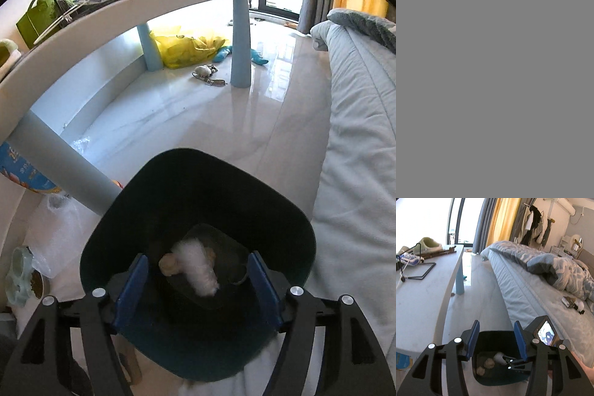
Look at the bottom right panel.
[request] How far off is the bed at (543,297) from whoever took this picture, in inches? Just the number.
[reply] 13.5
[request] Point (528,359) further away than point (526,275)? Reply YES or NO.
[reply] NO
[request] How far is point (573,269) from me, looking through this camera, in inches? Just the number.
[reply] 16.7
